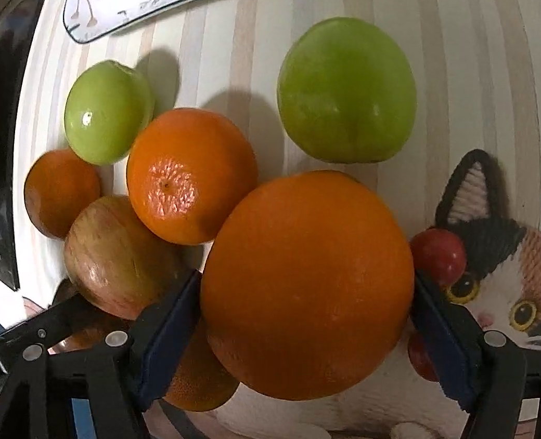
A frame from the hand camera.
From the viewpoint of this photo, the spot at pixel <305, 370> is 89 mm away.
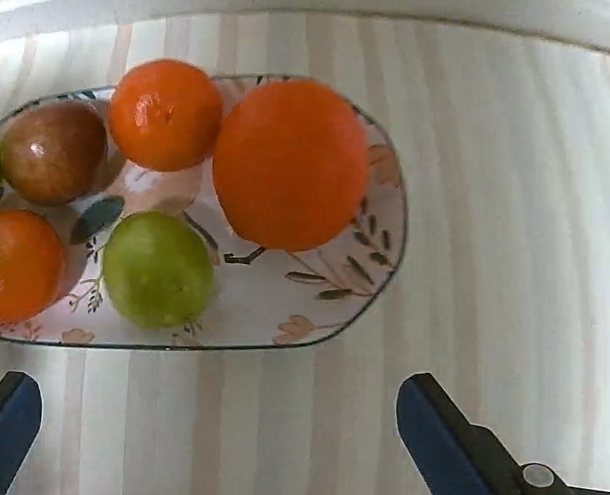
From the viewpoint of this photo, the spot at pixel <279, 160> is 200 mm away.
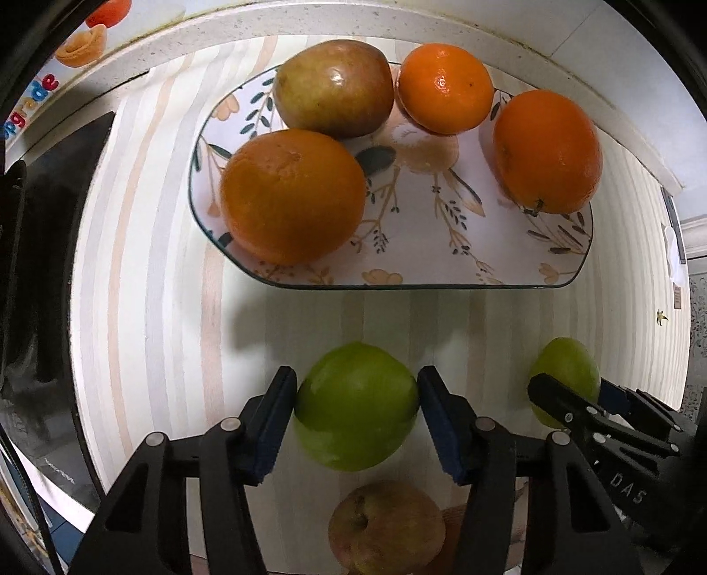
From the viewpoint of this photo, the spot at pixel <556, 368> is 128 mm away.
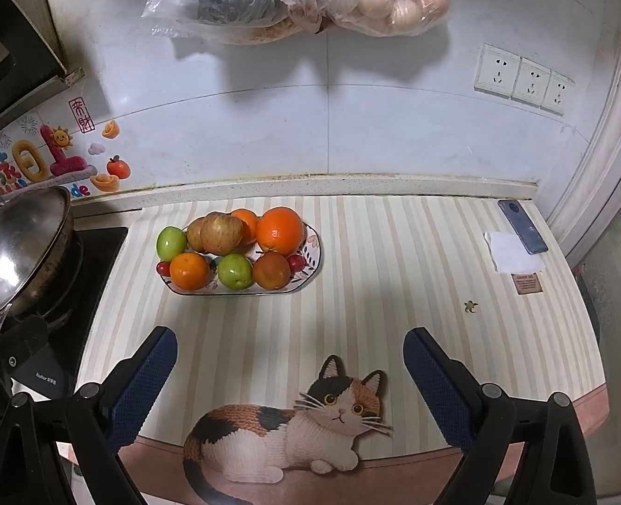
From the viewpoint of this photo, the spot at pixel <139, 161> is 496 mm away.
